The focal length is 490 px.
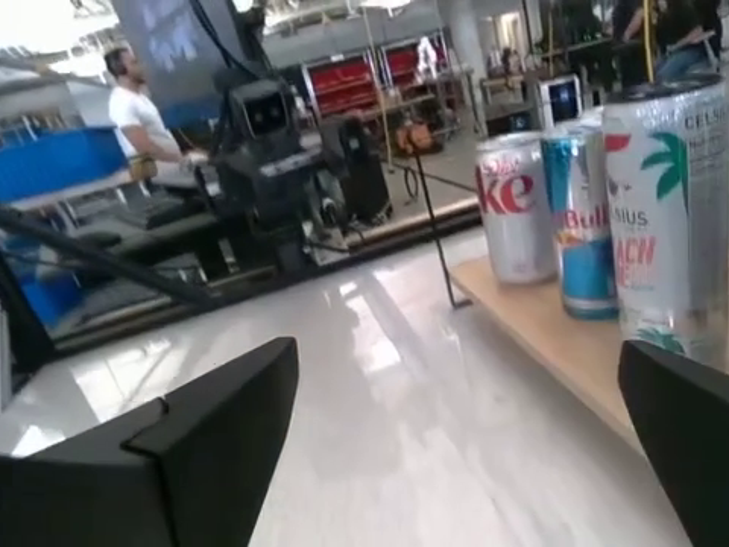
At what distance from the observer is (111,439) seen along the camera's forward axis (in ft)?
0.21

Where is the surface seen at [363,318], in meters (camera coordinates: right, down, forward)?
(0.001, 0.051, 0.566)

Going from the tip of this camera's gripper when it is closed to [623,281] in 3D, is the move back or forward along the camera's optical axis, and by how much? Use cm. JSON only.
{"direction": "forward", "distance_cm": 15.8}

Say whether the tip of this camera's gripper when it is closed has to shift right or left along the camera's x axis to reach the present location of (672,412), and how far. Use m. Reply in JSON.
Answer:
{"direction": "right", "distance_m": 0.032}

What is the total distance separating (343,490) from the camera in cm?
33.0

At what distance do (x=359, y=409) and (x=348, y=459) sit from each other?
0.182 feet

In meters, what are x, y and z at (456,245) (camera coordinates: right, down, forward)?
(0.134, -0.040, 0.701)

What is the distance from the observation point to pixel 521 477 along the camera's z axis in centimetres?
29.2

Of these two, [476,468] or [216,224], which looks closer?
[476,468]

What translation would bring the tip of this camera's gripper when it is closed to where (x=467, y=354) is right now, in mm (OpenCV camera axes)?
(71, 54, 327)

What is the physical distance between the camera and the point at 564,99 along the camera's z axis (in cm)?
206.2

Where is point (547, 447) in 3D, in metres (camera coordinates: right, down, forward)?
(0.119, 0.113, 0.307)

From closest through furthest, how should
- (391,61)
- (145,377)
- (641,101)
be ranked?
(641,101) → (145,377) → (391,61)

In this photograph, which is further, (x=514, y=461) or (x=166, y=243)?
(x=166, y=243)

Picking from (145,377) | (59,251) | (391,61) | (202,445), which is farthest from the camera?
(391,61)

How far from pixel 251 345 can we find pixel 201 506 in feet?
1.72

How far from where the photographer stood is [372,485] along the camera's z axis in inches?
12.84

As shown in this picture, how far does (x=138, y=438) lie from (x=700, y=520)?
0.09 metres

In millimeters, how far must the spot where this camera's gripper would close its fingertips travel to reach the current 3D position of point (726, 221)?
207

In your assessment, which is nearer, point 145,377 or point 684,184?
point 684,184

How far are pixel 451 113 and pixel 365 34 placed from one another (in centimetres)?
105.0

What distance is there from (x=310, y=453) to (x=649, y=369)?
323 millimetres

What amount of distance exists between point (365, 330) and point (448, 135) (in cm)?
449.1

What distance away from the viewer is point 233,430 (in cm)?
7.9

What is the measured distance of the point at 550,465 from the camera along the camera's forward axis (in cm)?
29.3

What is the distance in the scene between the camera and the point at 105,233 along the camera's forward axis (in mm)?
1134

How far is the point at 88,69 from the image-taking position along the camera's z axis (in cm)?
401.1
